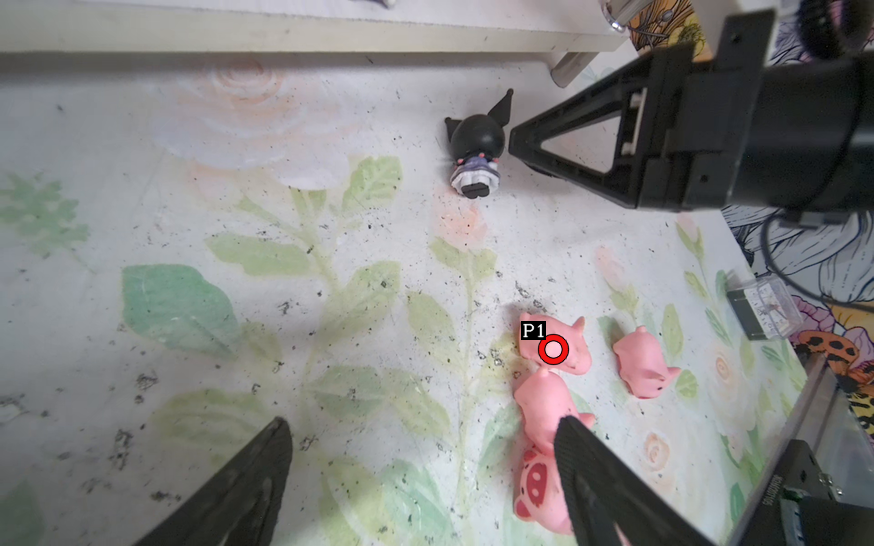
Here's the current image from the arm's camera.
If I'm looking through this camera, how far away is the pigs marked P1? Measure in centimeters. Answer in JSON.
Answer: {"result_cm": 18.0}
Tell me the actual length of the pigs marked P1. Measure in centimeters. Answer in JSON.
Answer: {"result_cm": 4.1}
